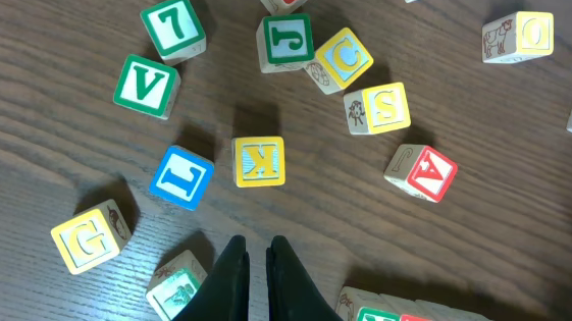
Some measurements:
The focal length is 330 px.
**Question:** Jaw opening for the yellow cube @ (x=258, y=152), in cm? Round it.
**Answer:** approx. 3 centimeters

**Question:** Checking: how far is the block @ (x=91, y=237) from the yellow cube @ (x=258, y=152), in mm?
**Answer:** approx. 109 millimeters

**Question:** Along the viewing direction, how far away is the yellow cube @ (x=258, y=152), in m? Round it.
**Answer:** approx. 0.20 meters

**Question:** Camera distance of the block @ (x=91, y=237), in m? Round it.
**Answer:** approx. 0.19 meters

